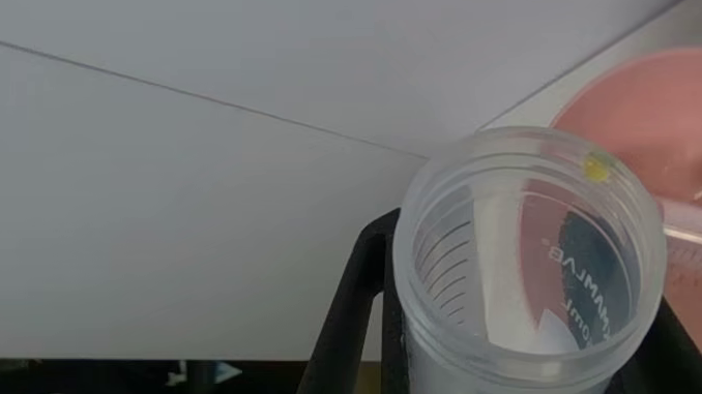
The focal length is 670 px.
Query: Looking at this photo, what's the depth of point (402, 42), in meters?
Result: 0.370 m.
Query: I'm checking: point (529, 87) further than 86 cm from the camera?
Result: No.
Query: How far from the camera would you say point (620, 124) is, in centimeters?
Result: 31.9 cm.
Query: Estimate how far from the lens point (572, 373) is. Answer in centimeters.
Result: 8.1 cm.
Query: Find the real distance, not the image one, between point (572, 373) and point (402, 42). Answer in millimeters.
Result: 308 mm.
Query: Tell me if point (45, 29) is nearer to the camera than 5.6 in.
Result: No.
